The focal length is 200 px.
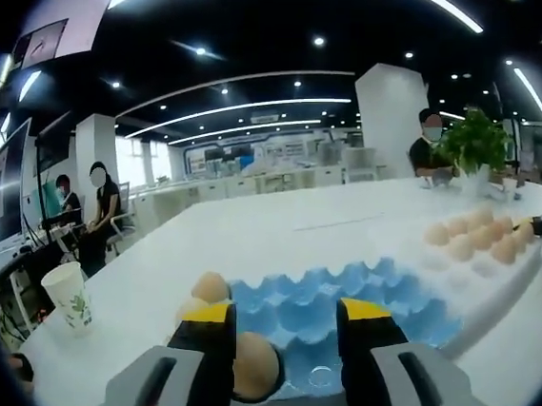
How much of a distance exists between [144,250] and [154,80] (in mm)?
3739

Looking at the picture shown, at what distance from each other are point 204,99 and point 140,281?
4.975 meters

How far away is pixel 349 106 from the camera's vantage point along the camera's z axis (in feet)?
15.539

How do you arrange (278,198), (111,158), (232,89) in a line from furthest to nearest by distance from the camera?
(232,89), (111,158), (278,198)

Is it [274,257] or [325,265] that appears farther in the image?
[274,257]

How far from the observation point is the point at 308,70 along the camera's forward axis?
3.332m

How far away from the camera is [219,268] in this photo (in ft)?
1.040

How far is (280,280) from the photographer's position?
20.3cm

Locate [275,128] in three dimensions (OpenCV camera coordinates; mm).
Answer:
(112, -1985, 5152)

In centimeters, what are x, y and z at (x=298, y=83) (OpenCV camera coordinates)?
(57.4, -265.0, 386.7)

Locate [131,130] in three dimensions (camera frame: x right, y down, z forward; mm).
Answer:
(-3785, -1975, 4273)

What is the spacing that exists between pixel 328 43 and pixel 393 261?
11.915 ft

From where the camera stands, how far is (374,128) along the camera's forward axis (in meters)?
3.118

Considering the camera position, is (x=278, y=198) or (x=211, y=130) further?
(x=211, y=130)

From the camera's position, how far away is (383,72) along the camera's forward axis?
2462mm

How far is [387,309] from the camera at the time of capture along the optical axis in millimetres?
125

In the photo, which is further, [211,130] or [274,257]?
[211,130]

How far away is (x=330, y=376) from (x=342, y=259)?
8.49 inches

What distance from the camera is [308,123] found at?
504.5 centimetres

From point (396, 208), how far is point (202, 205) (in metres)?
0.854

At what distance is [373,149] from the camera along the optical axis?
2.787m

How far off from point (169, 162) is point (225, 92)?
2737 millimetres

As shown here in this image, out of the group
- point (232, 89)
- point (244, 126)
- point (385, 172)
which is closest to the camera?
point (385, 172)
